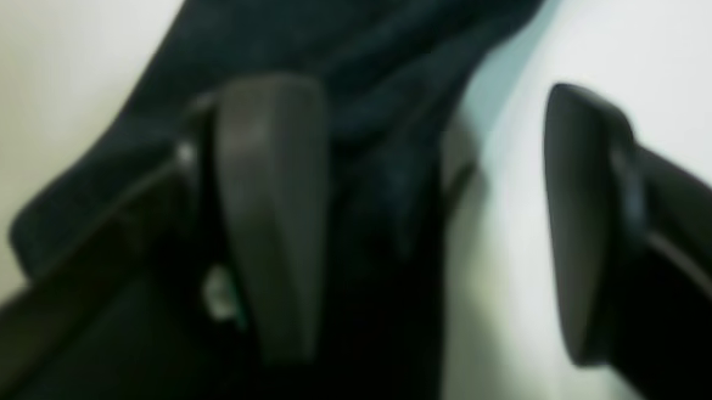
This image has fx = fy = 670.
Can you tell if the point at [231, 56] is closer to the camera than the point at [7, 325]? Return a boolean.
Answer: false
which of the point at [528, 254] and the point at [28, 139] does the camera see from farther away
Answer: point at [28, 139]
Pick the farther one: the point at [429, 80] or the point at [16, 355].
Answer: point at [429, 80]
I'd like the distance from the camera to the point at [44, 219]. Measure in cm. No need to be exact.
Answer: 15
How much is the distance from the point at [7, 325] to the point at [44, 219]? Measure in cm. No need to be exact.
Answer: 9
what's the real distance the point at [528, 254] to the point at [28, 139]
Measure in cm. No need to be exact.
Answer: 13
